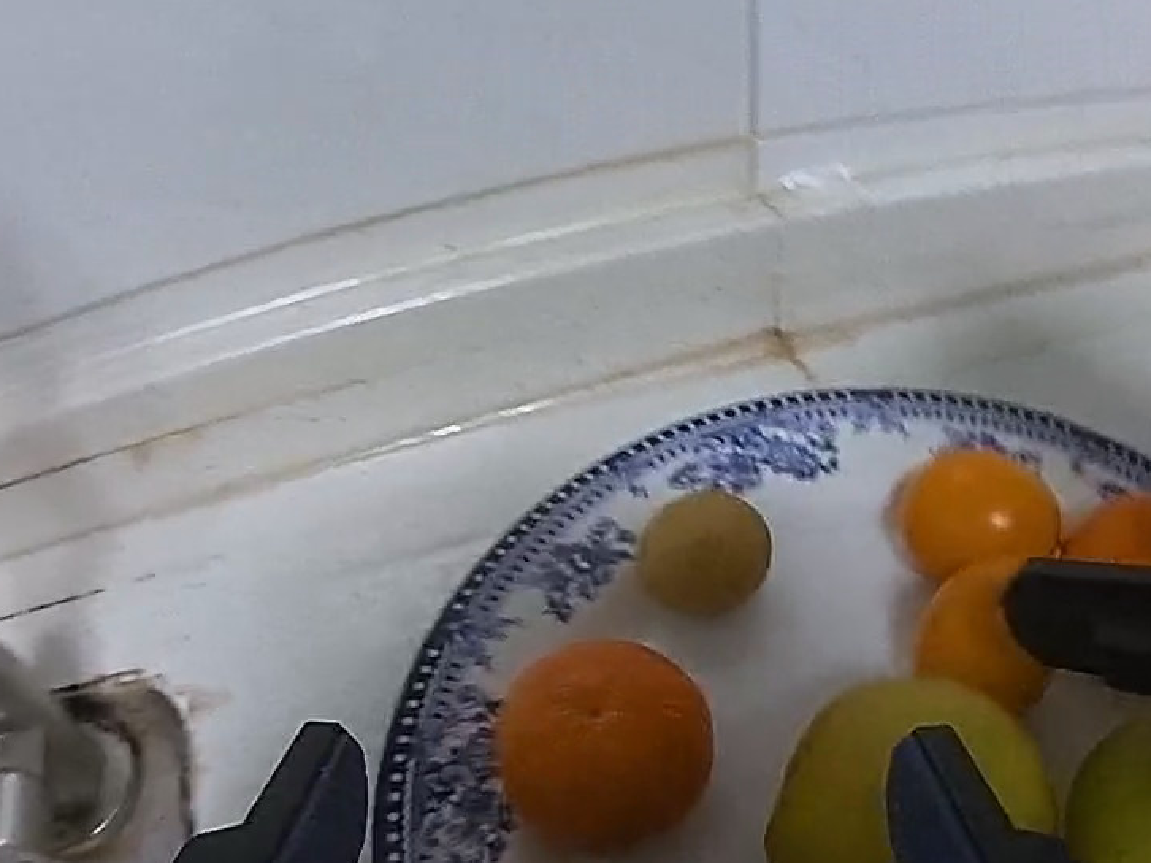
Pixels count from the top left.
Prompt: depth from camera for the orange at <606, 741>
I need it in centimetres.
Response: 16.3 centimetres.

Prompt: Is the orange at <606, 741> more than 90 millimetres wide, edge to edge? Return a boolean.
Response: False

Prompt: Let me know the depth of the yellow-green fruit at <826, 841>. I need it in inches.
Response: 5.8 inches.

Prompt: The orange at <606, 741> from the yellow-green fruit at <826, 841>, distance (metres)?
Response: 0.041 metres.

